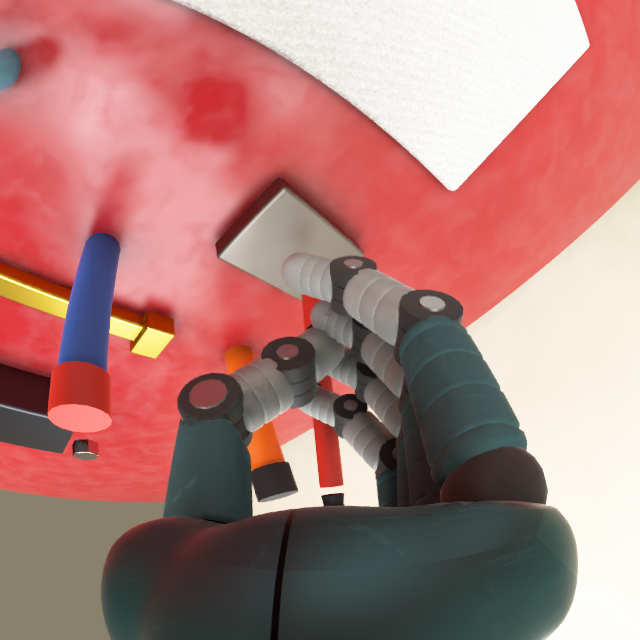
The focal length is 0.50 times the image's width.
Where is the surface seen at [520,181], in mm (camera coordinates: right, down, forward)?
(211, -146, 269)

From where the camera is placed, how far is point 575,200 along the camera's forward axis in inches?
12.84

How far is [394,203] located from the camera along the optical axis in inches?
9.79

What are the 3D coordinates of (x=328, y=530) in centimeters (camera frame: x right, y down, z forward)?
(0.1, 2.5, 3.2)

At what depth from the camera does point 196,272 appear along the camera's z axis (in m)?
0.236

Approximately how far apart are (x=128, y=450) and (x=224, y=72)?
56.1 centimetres

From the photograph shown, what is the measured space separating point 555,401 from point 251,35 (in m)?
0.714

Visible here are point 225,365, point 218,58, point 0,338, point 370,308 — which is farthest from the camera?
point 225,365

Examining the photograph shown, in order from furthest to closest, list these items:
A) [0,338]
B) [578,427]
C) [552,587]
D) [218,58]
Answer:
[578,427] → [0,338] → [218,58] → [552,587]

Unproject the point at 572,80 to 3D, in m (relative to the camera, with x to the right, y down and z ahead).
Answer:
(0.241, -0.229, 0.175)

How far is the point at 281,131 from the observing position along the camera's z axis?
172 millimetres

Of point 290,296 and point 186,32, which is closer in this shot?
point 186,32

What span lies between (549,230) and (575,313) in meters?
0.291

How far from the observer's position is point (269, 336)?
0.336 metres

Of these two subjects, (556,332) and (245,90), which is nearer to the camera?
(245,90)

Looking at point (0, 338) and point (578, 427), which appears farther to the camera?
point (578, 427)

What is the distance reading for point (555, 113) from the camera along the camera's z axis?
205mm

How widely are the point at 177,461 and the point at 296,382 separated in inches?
2.01

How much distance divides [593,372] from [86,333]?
0.754 metres

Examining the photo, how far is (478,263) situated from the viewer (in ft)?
1.194

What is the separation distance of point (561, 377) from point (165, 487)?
3.237 ft

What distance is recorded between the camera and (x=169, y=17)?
95 millimetres

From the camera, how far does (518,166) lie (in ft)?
0.826
